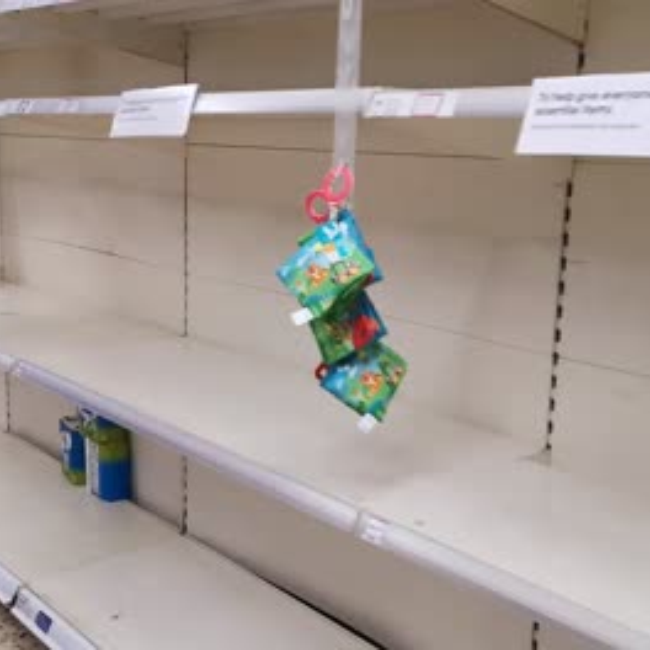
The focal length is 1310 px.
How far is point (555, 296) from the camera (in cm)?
205.8
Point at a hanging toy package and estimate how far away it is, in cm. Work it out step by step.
Location: (343, 304)
Endpoints: (326, 176), (370, 429)
Apparent size = sqrt((370 - 326)^2 + (429 - 176)^2) = 257 px
True size ≈ 36.2 cm
Depth = focal length * true size / apparent size = 1310 * 36.2 / 257 = 184.5 cm
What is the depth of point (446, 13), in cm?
214.8
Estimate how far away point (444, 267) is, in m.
2.21
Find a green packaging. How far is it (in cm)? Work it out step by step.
Location: (368, 380)
Endpoints: (331, 392), (407, 365)
Apparent size = sqrt((407 - 331)^2 + (392 - 365)^2) = 81 px
True size ≈ 11.6 cm
Depth = focal length * true size / apparent size = 1310 * 11.6 / 81 = 187.6 cm
